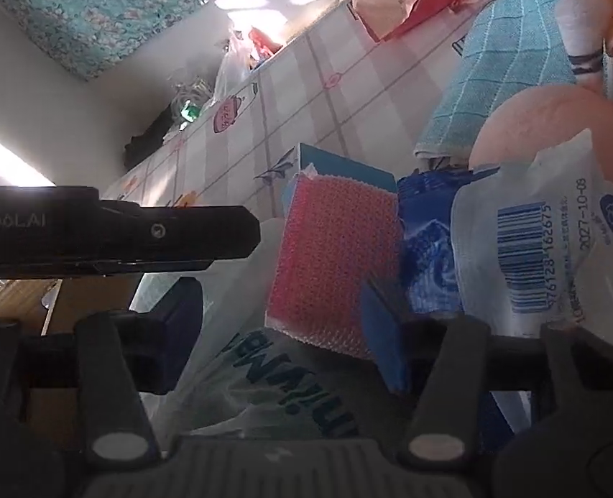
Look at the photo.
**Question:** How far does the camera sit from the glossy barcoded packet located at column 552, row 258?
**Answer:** 14.9 cm.

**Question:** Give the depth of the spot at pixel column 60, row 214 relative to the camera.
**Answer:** 14.1 cm.

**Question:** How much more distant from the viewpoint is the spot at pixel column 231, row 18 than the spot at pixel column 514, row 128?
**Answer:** 164.7 cm.

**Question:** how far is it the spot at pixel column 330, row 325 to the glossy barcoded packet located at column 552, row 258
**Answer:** 9.1 cm.

